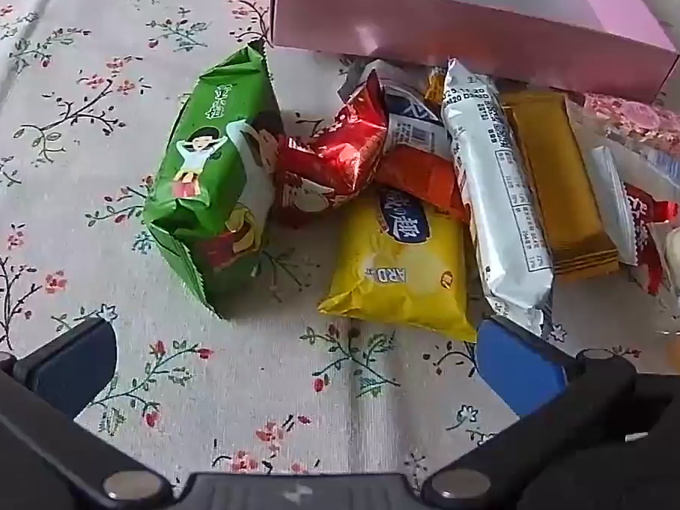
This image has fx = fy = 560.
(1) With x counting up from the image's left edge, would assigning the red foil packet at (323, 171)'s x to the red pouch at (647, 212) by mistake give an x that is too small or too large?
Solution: Too small
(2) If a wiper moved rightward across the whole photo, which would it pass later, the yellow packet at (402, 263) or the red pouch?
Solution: The red pouch
